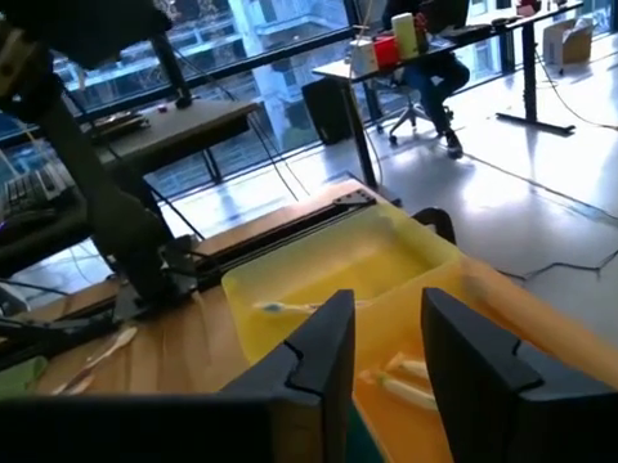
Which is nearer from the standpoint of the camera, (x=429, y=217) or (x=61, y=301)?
(x=429, y=217)

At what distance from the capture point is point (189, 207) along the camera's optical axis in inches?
132.89

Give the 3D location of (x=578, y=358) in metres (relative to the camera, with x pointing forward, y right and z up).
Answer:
(0.331, 0.230, -0.108)

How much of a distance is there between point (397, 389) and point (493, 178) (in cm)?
237.7

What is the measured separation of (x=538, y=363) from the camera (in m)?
0.062

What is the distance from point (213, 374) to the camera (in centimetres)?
50.2

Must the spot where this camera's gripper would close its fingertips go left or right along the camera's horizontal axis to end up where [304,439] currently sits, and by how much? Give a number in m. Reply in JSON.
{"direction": "left", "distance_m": 0.023}

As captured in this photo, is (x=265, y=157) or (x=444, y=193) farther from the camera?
(x=265, y=157)

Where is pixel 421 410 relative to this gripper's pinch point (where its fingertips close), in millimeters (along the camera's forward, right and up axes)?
(261, 80, -144)

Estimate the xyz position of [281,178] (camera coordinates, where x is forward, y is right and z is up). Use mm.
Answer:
(3360, -208, 425)

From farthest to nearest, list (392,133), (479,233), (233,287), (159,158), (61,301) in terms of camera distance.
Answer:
(392,133) → (479,233) → (159,158) → (61,301) → (233,287)

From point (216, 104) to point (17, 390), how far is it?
91.8cm

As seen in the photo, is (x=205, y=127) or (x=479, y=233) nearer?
(x=205, y=127)

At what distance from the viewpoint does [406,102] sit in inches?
143.04

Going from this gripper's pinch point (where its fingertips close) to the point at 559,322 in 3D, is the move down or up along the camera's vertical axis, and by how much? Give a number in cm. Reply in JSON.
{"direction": "down", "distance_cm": 6.3}

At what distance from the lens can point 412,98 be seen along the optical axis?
348.2cm

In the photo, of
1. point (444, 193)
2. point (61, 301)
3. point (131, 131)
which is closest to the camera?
point (61, 301)

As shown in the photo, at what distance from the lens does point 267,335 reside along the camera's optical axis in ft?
1.721

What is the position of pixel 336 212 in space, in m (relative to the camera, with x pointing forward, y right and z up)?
(0.742, 0.051, 0.033)

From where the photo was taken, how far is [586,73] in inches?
136.40

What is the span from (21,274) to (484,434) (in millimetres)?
1075

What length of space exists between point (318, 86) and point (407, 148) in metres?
0.887

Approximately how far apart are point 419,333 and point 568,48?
4327 millimetres

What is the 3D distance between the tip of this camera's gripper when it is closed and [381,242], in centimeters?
51.1

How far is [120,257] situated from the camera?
60.6cm

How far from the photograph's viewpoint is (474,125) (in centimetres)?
327.1

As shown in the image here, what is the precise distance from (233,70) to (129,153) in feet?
8.909
